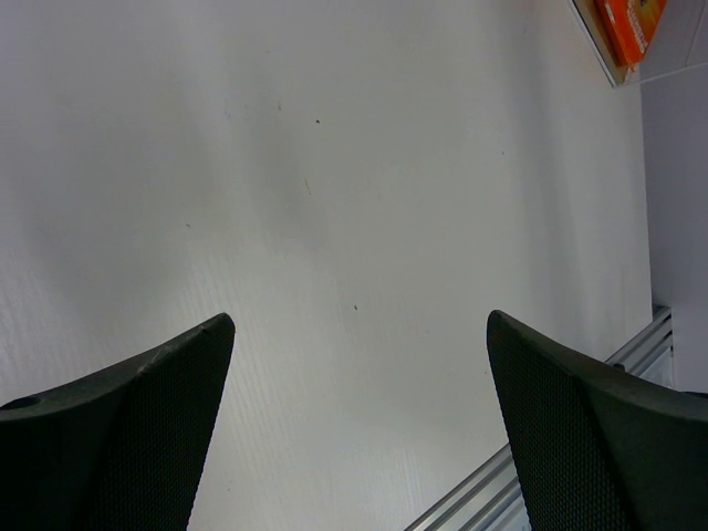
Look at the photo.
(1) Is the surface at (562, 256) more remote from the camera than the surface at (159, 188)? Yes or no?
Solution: Yes.
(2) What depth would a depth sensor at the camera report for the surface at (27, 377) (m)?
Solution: The surface at (27, 377) sits about 0.210 metres away.
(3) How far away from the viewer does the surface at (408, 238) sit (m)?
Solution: Close to 0.358 metres.
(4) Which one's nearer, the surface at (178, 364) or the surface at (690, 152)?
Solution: The surface at (178, 364), it seems.
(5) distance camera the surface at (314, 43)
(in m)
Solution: 0.296 metres.
